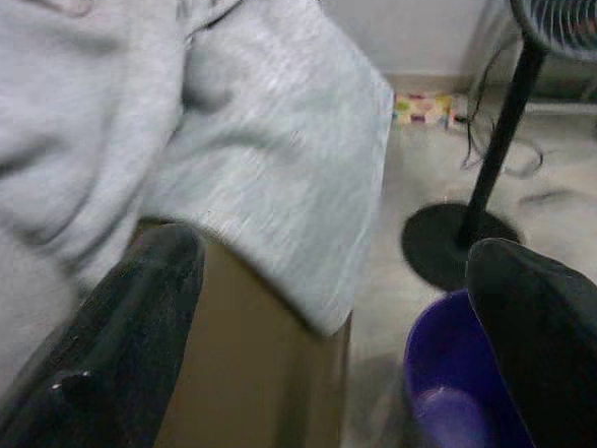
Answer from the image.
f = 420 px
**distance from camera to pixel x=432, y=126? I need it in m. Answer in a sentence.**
The picture puts pixel x=432, y=126 at a depth of 1.308 meters.

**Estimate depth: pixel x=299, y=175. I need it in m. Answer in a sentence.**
The camera's distance to pixel x=299, y=175 comes out to 0.181 meters.

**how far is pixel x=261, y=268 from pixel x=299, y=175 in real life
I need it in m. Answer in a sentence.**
distance from pixel x=299, y=175 to pixel x=261, y=268 is roughly 0.045 meters

